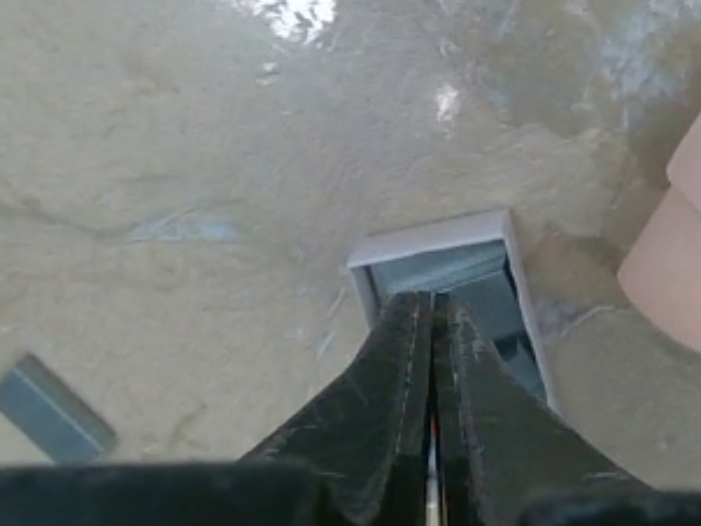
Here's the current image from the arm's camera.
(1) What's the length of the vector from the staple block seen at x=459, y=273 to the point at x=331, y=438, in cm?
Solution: 8.4 cm.
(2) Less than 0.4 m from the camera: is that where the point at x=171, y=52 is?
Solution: Yes.
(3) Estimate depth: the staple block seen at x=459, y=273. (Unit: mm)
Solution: 168 mm.
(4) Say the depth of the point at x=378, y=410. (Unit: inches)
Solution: 3.8 in.
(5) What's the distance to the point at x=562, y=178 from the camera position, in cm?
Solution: 16.5 cm.
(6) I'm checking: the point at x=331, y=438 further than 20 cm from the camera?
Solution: No.
